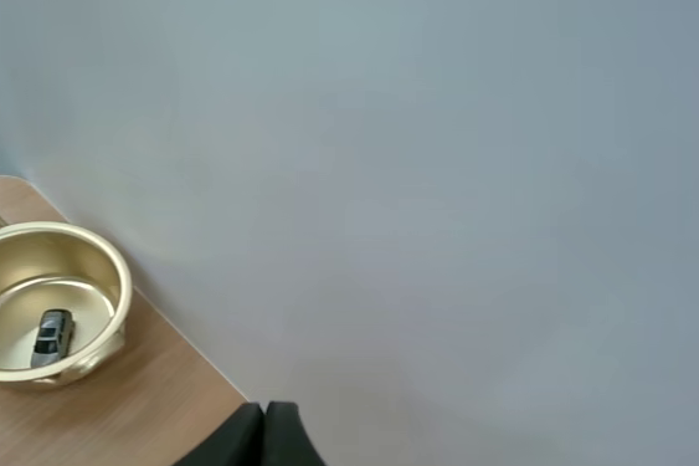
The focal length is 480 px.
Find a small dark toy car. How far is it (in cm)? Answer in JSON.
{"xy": [50, 337], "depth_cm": 40.1}
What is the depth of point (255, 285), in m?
0.32
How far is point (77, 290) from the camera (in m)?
0.46
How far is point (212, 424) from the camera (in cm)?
43.5
